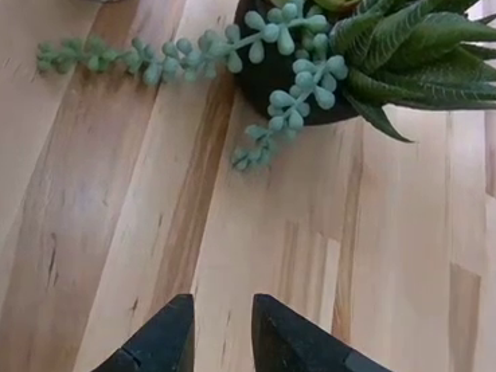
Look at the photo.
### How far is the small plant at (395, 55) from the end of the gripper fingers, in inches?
The straight-line distance between the gripper tips and the small plant at (395, 55) is 5.9 inches.

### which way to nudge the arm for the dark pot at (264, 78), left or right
From the hand's current position, the dark pot at (264, 78) is to the right.

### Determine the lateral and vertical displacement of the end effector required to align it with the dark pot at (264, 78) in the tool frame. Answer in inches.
In the end effector's frame, pointing the fingers straight at the dark pot at (264, 78) calls for a shift of 1.1 inches right and 2.2 inches up.

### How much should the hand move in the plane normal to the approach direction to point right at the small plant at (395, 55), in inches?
The in-plane displacement from the gripper axis to the small plant at (395, 55) amounts to 3.1 inches right and 2.6 inches up.

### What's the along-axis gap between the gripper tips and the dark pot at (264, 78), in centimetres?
The along-axis distance from the fingertips to the dark pot at (264, 78) works out to 14.0 centimetres.

